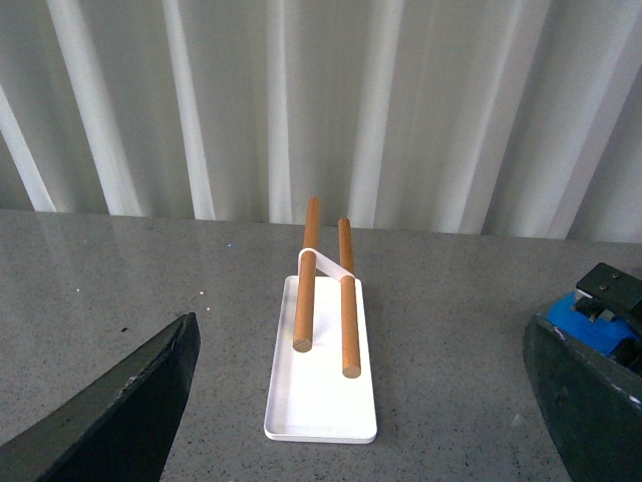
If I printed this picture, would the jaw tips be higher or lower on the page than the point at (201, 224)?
lower
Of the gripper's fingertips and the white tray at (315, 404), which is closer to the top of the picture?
the gripper's fingertips
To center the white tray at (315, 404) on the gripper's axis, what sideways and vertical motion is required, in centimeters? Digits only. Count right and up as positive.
[-1.4, -26.0]
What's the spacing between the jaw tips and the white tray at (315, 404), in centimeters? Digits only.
31.9
